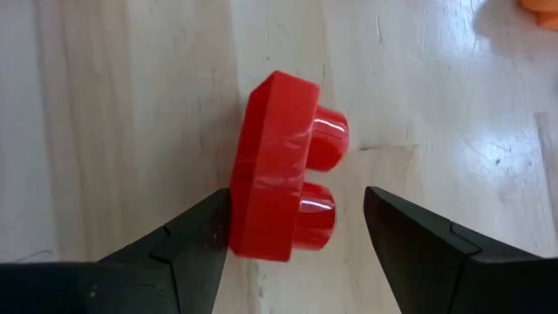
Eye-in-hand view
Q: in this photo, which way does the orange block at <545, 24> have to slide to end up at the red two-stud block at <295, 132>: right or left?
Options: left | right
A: left
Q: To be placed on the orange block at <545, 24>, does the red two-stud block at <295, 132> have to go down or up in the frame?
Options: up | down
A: up
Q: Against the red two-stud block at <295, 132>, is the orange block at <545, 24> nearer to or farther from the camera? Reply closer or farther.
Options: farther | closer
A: farther
